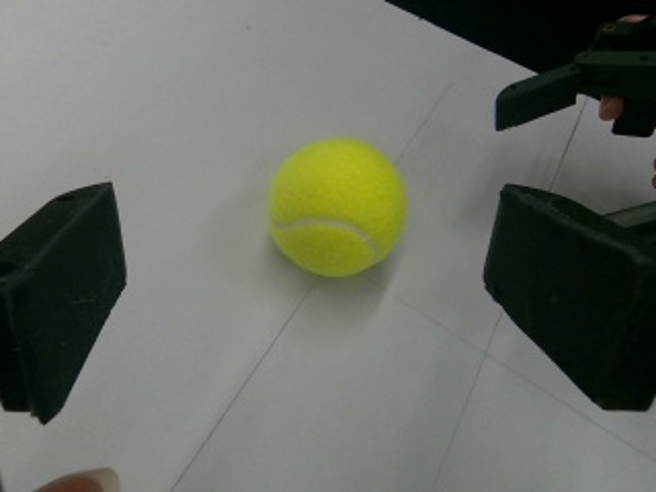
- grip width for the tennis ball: 6 centimeters
